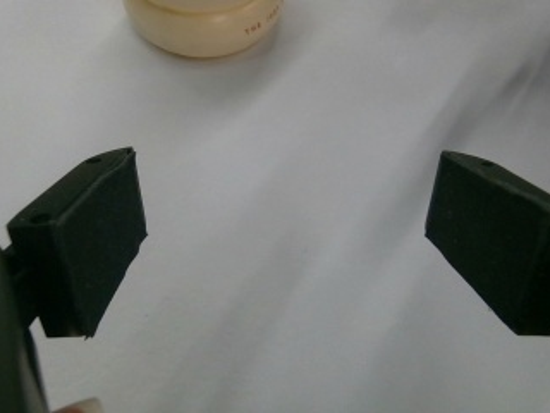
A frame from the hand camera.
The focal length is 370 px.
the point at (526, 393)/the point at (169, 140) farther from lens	point at (169, 140)
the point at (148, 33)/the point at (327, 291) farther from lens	point at (148, 33)
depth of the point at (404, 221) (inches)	8
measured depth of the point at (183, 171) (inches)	8
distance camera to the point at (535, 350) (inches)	7
